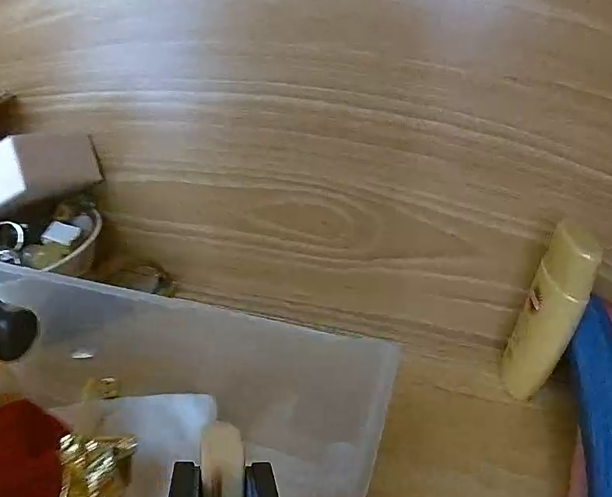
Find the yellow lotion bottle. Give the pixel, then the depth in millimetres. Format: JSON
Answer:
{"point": [550, 310], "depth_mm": 226}
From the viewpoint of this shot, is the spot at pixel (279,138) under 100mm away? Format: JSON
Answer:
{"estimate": false}
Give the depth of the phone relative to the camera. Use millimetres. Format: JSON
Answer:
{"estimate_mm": null}
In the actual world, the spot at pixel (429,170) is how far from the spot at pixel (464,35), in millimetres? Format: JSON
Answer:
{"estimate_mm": 79}
